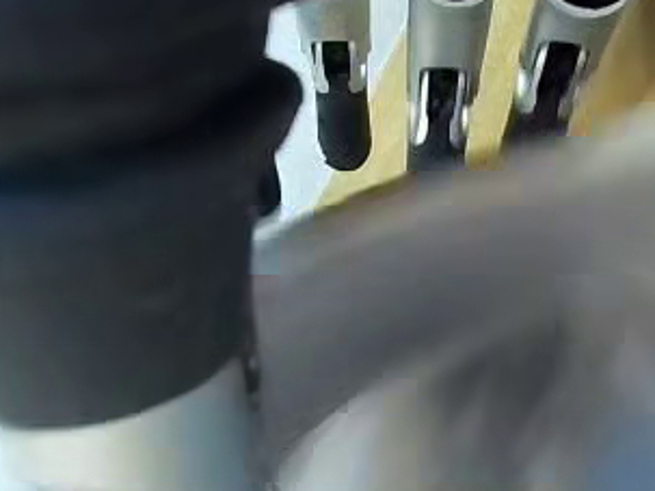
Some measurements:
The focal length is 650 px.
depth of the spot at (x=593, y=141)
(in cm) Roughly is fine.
12 cm.

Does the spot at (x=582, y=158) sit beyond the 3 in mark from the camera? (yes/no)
Yes

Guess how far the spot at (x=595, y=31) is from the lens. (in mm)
Approximately 103 mm.

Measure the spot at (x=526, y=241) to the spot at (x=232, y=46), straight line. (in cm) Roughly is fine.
About 9 cm.

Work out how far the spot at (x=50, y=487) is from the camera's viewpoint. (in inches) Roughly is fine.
Estimated at 3 in.

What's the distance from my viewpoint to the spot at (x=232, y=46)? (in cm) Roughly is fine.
6 cm or so.

